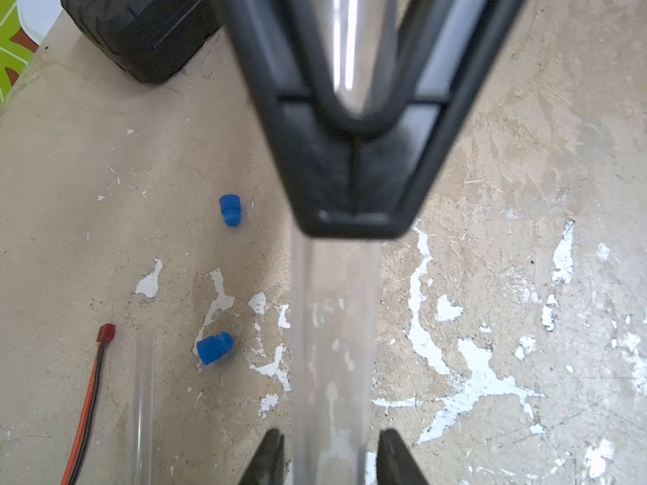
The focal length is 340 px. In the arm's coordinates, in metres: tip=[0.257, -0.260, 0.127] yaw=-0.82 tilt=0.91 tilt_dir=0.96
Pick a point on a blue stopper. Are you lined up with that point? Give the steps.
Blue stopper: at (215, 347)
Going straight down, the gripper lands at: (382, 433)
Error right in the picture ~ -0.106 m
Error up in the picture ~ 0.047 m
Picture right, in the arm's axes = (cos(yaw), sin(yaw)) = (cos(-0.82), sin(-0.82)) = (0.682, -0.731)
Picture up, in the arm's axes = (-sin(yaw), cos(yaw)) = (0.731, 0.682)
Move = error right * picture right + error up * picture up = -0.106 * (0.682, -0.731) + 0.047 * (0.731, 0.682) = (-0.038, 0.110) m
Target = tip + move = (0.257, -0.260) + (-0.038, 0.110) = (0.219, -0.150) m
Length of the move = sqrt((-0.038)**2 + 0.110**2) = 0.116 m
Lined up (within 0.02 m)? 0.116 >= 0.02, so no
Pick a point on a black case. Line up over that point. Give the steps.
Black case: at (136, 0)
Going straight down, the gripper lands at: (382, 433)
Error right in the picture ~ -0.187 m
Error up in the picture ~ 0.322 m
Picture right, in the arm's axes = (cos(yaw), sin(yaw)) = (cos(-0.82), sin(-0.82)) = (0.682, -0.731)
Picture up, in the arm's axes = (-sin(yaw), cos(yaw)) = (0.731, 0.682)
Move = error right * picture right + error up * picture up = -0.187 * (0.682, -0.731) + 0.322 * (0.731, 0.682) = (0.108, 0.356) m
Target = tip + move = (0.257, -0.260) + (0.108, 0.356) = (0.365, 0.096) m
Length of the move = sqrt(0.108**2 + 0.356**2) = 0.372 m
Already lined up (within 0.02 m)? 0.372 >= 0.02, so no
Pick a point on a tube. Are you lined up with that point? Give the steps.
Tube: at (140, 415)
Going straight down, the gripper lands at: (382, 433)
Error right in the picture ~ -0.165 m
Error up in the picture ~ 0.009 m
Picture right, in the arm's axes = (cos(yaw), sin(yaw)) = (cos(-0.82), sin(-0.82)) = (0.682, -0.731)
Picture up, in the arm's axes = (-sin(yaw), cos(yaw)) = (0.731, 0.682)
Move = error right * picture right + error up * picture up = -0.165 * (0.682, -0.731) + 0.009 * (0.731, 0.682) = (-0.106, 0.127) m
Target = tip + move = (0.257, -0.260) + (-0.106, 0.127) = (0.151, -0.133) m
Length of the move = sqrt((-0.106)**2 + 0.127**2) = 0.165 m
Lined up (within 0.02 m)? 0.165 >= 0.02, so no
